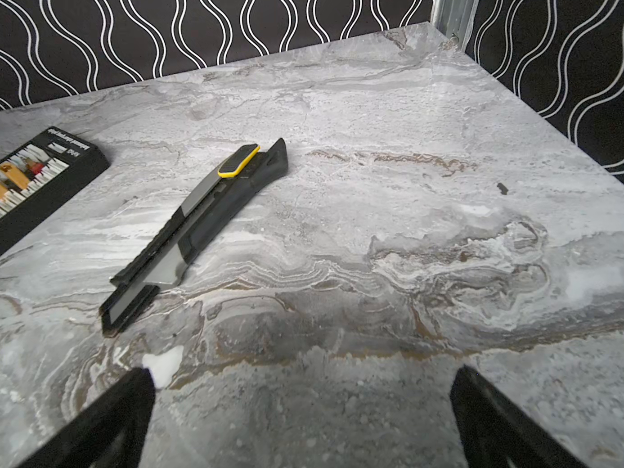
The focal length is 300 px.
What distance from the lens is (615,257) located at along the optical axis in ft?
0.557

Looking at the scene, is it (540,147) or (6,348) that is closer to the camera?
(6,348)

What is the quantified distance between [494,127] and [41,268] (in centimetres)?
34.4

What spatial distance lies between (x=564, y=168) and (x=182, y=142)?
29.9 centimetres

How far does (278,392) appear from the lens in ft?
0.478

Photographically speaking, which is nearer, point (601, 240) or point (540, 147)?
point (601, 240)

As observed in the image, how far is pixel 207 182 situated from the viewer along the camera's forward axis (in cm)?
20.5

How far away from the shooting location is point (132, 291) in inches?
6.77

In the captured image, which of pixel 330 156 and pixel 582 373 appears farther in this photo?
pixel 330 156

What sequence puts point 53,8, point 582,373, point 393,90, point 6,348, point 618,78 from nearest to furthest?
point 582,373 < point 6,348 < point 618,78 < point 393,90 < point 53,8

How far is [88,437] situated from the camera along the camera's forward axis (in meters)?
0.063

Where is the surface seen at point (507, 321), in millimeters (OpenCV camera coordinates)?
(98, 40, 155)

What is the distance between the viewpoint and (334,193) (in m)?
0.213

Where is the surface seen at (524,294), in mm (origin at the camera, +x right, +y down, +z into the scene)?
(112, 29, 162)

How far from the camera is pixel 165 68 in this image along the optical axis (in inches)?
14.56

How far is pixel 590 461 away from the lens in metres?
0.123

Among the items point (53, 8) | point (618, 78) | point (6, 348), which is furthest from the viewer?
point (53, 8)

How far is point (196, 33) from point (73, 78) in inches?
6.37

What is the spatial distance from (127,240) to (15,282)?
69 millimetres

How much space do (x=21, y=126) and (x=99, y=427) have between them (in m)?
0.378

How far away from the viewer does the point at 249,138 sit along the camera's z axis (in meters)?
0.258

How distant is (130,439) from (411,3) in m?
0.468

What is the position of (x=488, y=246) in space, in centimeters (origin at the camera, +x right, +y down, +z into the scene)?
(10.4, 0.6, 18.0)
